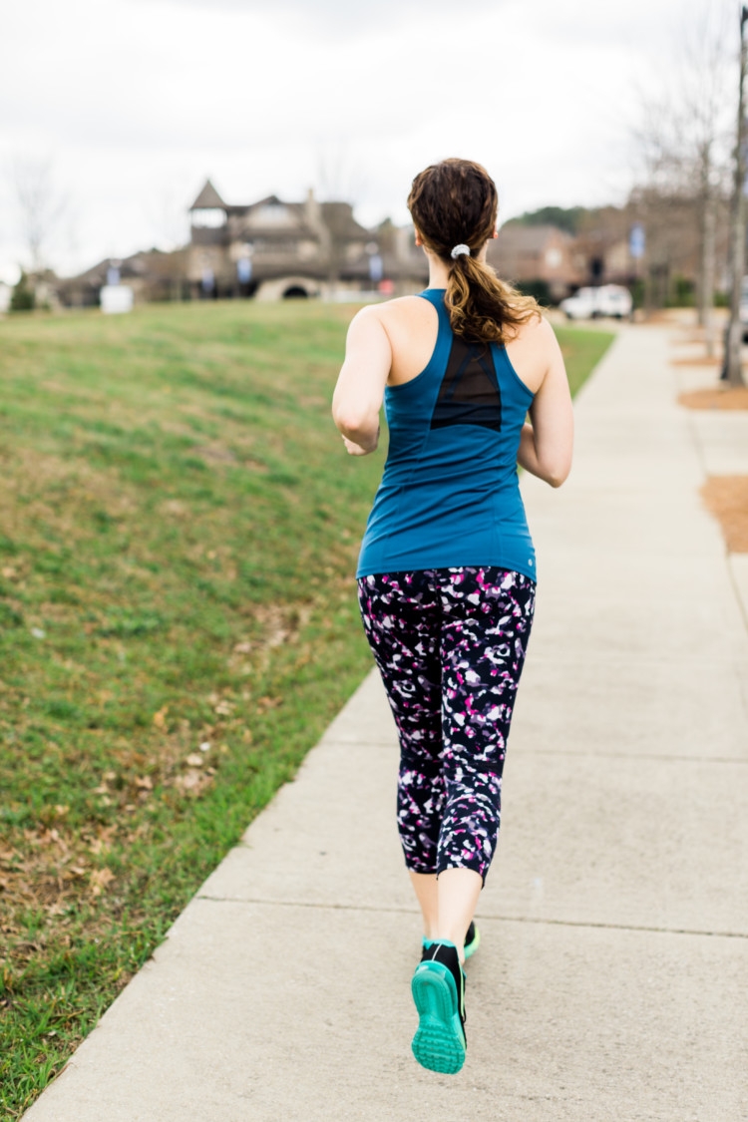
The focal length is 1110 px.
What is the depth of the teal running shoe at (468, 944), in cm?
311.5
